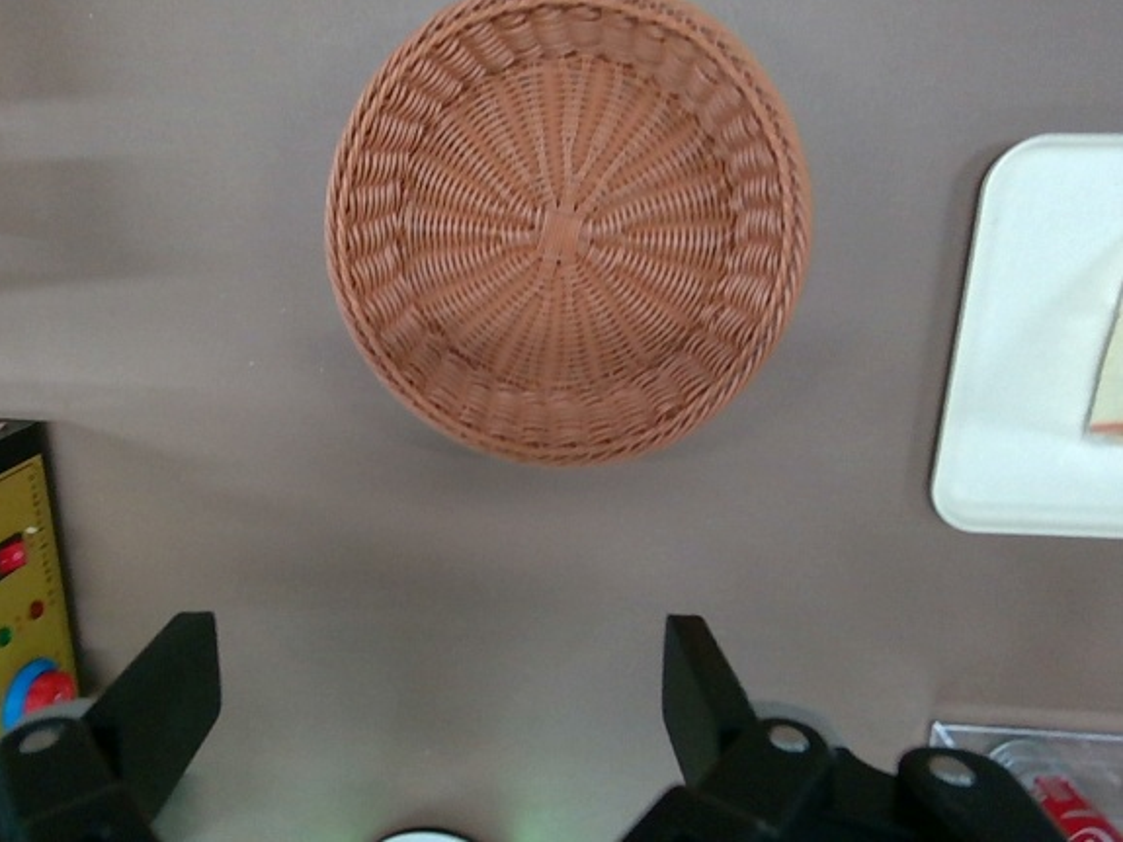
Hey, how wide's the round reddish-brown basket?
Approximately 11.5 inches

